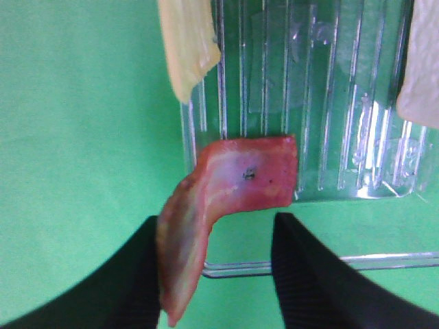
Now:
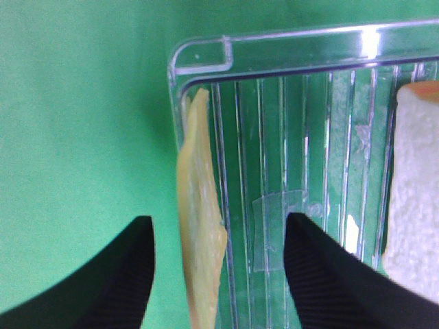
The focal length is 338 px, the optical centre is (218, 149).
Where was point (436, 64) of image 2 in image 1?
out of view
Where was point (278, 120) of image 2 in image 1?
out of view
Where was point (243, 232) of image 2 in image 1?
[238, 58]
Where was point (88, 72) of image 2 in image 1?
out of view
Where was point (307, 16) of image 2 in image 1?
out of view
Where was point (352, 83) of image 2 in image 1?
out of view
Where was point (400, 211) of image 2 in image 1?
[424, 20]
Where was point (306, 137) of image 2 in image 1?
out of view
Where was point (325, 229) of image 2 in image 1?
[333, 62]
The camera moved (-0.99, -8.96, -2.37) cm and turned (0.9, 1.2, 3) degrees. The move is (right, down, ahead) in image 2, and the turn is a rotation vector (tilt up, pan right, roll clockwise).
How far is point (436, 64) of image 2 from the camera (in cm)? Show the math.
In image 1: out of view, so can't triangulate
Depth by eye ≈ 16.6 cm
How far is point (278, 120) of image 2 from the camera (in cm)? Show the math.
In image 1: out of view, so can't triangulate
Depth by eye ≈ 17.0 cm
